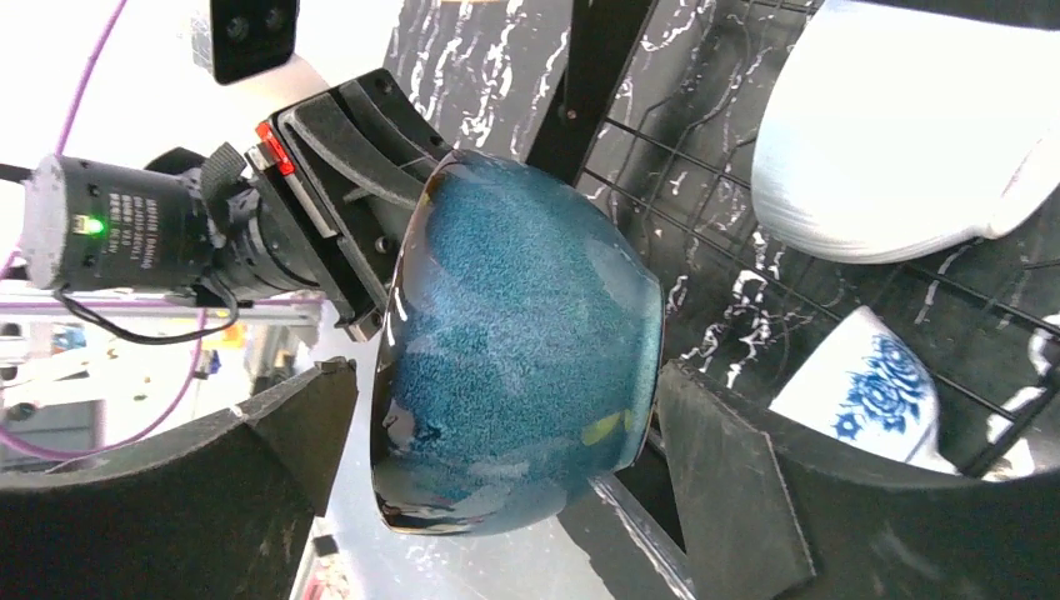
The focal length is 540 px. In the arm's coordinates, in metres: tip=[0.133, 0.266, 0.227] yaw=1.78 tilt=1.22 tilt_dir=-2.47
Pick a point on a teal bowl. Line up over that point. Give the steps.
Teal bowl: pixel (520, 344)
Where the gripper would land: (502, 369)
Offset right in the image: about 0.021 m
Offset up in the image: about 0.006 m
Image right, in the arm's axes = (cos(yaw), sin(yaw)) = (cos(1.78), sin(1.78)) = (-0.208, 0.978)
Image up, in the arm's axes = (-sin(yaw), cos(yaw)) = (-0.978, -0.208)
Move = offset right * image right + offset up * image up = 0.021 * (-0.208, 0.978) + 0.006 * (-0.978, -0.208) = (-0.010, 0.019) m
New position = tip + move = (0.133, 0.266) + (-0.010, 0.019) = (0.123, 0.285) m
Length of the move = sqrt((-0.010)^2 + 0.019^2) = 0.021 m
Already lined up (within 0.02 m)? 0.021 >= 0.02, so no
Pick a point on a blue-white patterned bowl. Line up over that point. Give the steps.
Blue-white patterned bowl: pixel (859, 394)
Where the gripper would land: (502, 369)
Offset right in the image: about 0.051 m
Offset up in the image: about -0.009 m
Image right, in the arm's axes = (cos(yaw), sin(yaw)) = (cos(1.78), sin(1.78)) = (-0.208, 0.978)
Image up, in the arm's axes = (-sin(yaw), cos(yaw)) = (-0.978, -0.208)
Move = offset right * image right + offset up * image up = 0.051 * (-0.208, 0.978) + (-0.009) * (-0.978, -0.208) = (-0.002, 0.052) m
New position = tip + move = (0.133, 0.266) + (-0.002, 0.052) = (0.131, 0.318) m
Length of the move = sqrt((-0.002)^2 + 0.052^2) = 0.052 m
Already lined up (within 0.02 m)? 0.052 >= 0.02, so no
